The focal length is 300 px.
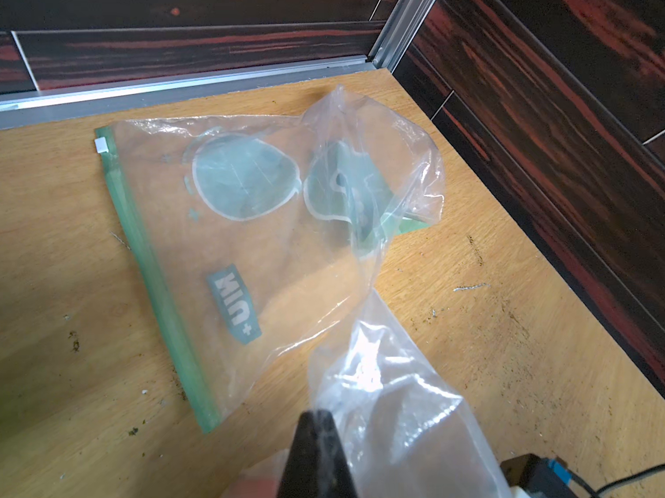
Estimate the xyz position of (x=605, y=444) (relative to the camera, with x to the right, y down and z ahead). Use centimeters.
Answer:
(30.4, 20.7, 35.4)

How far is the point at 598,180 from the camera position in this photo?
434mm

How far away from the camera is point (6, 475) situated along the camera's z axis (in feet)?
0.48

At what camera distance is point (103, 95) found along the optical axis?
0.916 feet

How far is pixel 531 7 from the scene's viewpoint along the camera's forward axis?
1.364ft

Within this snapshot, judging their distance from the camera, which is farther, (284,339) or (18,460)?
(284,339)

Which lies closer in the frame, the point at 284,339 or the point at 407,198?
the point at 284,339

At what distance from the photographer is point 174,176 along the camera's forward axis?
0.858 feet

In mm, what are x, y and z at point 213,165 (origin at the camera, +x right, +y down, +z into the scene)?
(-117, -77, 283)

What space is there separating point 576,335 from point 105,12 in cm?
62.3

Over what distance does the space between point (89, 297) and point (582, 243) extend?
611mm

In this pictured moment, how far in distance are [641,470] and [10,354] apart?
0.60 metres

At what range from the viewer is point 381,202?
0.28m

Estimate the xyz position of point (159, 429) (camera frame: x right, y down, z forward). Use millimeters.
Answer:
(-115, 112, 184)

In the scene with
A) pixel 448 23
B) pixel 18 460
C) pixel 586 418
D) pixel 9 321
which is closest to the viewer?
pixel 18 460

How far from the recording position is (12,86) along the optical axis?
23.8cm

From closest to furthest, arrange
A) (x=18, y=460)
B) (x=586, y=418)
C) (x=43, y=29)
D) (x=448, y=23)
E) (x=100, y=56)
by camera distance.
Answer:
(x=18, y=460) < (x=43, y=29) < (x=100, y=56) < (x=586, y=418) < (x=448, y=23)

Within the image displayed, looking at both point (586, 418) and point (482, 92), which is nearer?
point (586, 418)

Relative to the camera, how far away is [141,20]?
0.27 metres

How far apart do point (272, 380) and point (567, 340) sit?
39.2 centimetres

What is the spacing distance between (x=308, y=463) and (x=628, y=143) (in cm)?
52.7

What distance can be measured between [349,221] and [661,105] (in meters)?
0.39

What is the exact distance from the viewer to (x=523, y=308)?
398mm
